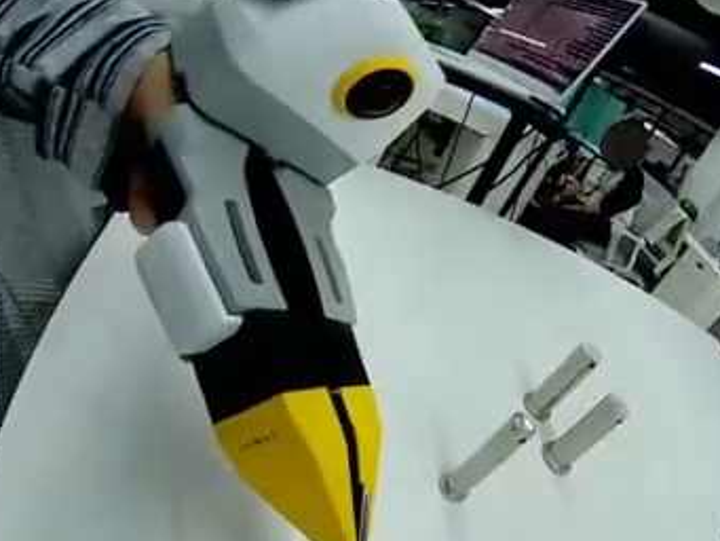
In terms of depth, which comes first from the camera: point column 499, row 387 or point column 687, row 195? -> Point column 499, row 387
How far is point column 533, row 43 from point column 590, row 170? -> About 1783 mm
what is distance of point column 476, row 499 to the camera -> About 212 mm
If I'm looking through this camera, how far away is point column 590, row 170? -> About 2172 mm
